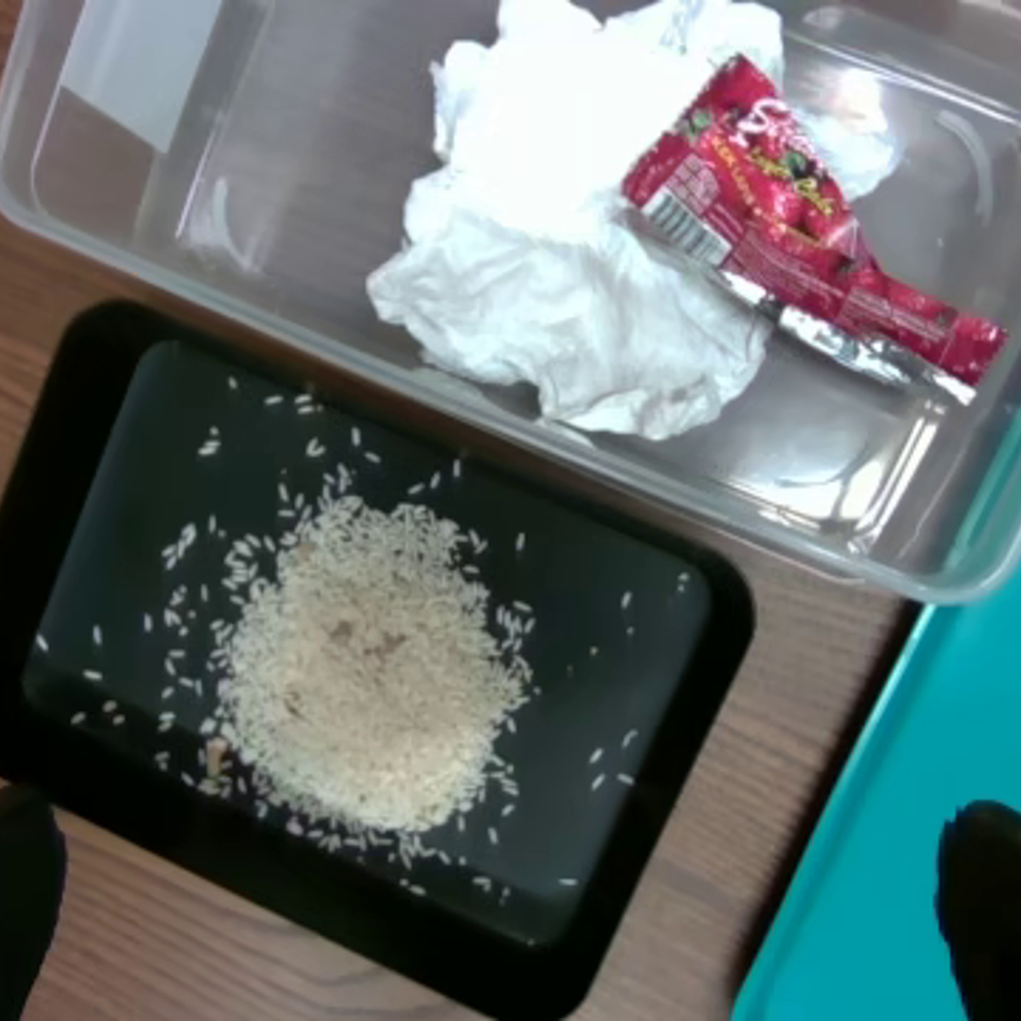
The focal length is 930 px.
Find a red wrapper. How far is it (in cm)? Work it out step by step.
Pixel: (733, 188)
Edges: (679, 120), (949, 391)
Apparent size = √((949 - 679)² + (391 - 120)²) = 383 px
Physical size ≈ 12.8 cm
Distance = focal length × physical size / apparent size = 930 × 12.8 / 383 = 31.1 cm
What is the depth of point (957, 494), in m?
0.34
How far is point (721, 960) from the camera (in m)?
0.36
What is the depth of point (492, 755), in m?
0.36
